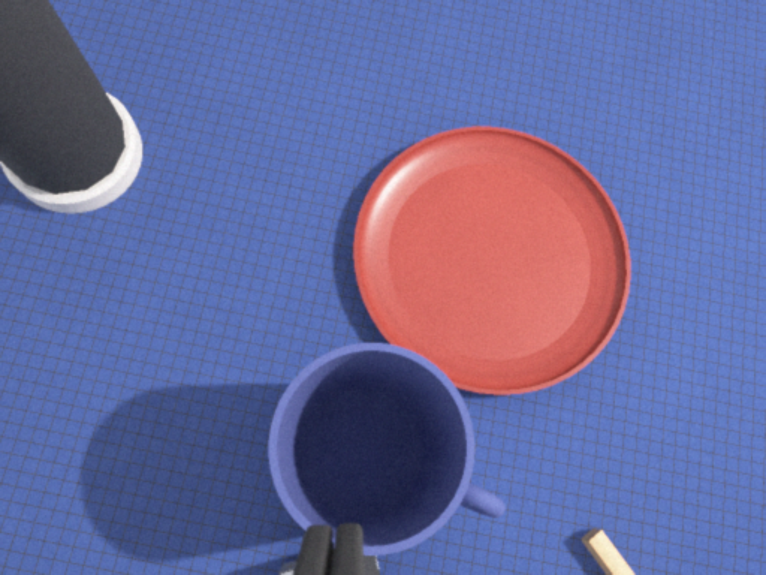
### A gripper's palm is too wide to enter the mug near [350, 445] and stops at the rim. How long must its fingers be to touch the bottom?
111mm

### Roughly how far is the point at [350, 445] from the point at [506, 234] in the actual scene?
185mm

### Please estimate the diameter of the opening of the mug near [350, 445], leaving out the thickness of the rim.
90mm

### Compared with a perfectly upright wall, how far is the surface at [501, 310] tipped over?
90°

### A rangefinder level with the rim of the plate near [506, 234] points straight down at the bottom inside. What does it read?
11mm

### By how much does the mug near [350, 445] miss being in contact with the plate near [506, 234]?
20mm

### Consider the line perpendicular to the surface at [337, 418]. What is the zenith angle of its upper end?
0°

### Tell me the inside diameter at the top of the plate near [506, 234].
189mm

